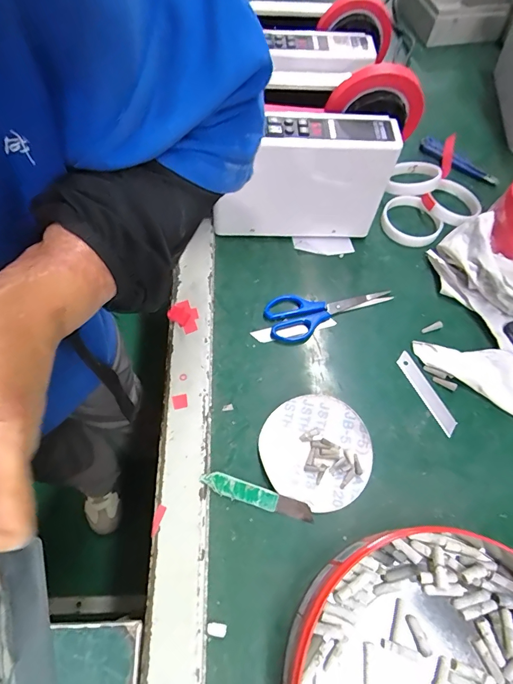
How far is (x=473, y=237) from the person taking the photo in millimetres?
525

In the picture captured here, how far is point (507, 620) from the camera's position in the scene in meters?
0.349

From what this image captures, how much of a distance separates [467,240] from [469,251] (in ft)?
0.065

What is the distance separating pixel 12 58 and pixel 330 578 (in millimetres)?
404

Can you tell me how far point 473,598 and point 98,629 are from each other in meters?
0.330

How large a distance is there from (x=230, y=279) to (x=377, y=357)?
21.1 centimetres

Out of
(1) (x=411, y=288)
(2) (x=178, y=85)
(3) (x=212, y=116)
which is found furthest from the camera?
(1) (x=411, y=288)

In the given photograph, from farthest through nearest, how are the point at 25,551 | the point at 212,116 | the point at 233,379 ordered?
the point at 233,379 → the point at 25,551 → the point at 212,116

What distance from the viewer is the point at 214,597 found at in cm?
36.4

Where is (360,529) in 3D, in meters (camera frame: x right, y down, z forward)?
(0.101, 0.183, 0.393)

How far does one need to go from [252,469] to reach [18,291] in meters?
0.288

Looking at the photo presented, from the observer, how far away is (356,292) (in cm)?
52.8

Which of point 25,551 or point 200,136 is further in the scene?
point 25,551

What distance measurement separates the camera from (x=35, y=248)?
21.6 cm

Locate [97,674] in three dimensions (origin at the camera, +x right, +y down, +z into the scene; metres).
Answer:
(-0.132, 0.275, 0.334)

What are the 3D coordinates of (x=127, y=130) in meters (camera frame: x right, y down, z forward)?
(-0.069, -0.114, 0.218)

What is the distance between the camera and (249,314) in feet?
1.679

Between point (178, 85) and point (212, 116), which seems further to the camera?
point (212, 116)

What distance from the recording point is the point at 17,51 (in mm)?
170

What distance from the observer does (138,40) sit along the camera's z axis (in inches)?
7.36

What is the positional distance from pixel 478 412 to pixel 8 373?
0.456 m

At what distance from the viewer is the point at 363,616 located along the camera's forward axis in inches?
13.92

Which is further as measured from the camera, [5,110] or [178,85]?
[178,85]
